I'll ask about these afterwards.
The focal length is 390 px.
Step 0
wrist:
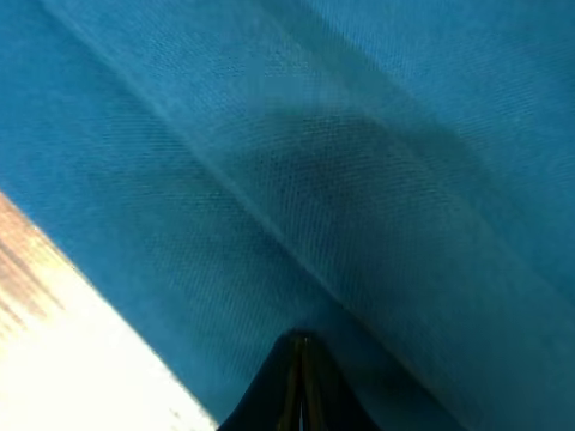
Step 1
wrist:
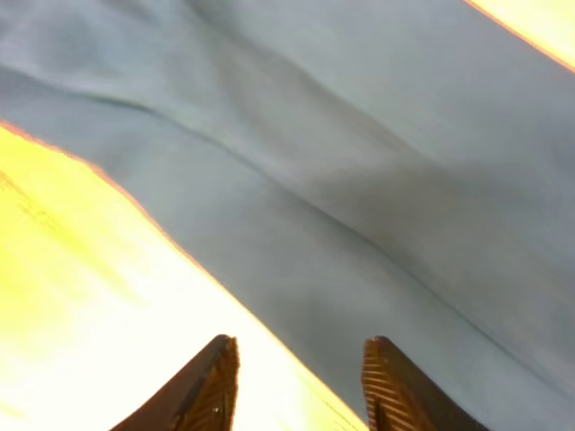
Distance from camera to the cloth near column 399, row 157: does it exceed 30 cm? no
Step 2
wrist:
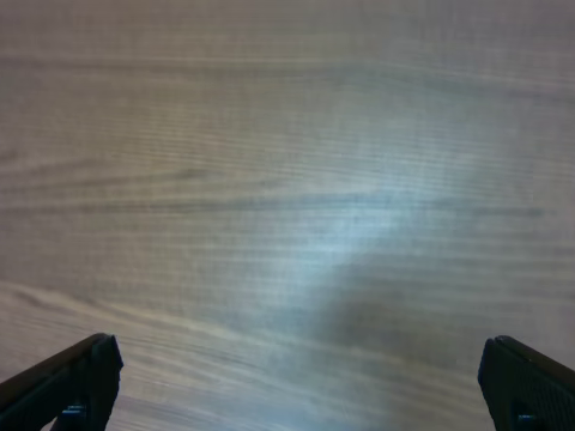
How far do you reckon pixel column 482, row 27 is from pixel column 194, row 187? About 26.1 cm apart.
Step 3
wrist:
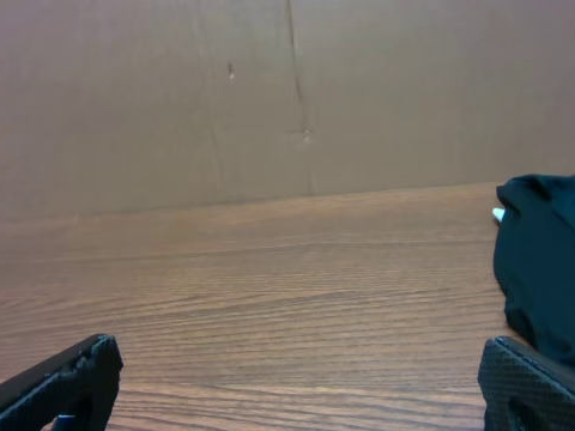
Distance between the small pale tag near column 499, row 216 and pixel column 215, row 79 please 44.4 cm or so.
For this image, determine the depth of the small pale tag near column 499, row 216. It's 46.2 cm away.
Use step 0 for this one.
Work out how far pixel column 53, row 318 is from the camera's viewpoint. Close to 12.9 cm.
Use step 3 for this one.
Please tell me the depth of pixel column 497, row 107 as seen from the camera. Around 54.3 cm.
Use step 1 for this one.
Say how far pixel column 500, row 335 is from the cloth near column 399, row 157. Best guess: 9.2 cm.
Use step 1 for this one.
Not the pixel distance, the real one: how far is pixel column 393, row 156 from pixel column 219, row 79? I'd say 9.6 cm.
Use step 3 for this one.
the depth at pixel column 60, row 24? It's roughly 60.2 cm from the lens.
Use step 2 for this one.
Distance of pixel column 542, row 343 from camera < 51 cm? yes
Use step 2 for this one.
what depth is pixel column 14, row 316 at Maybe 35.0 cm.
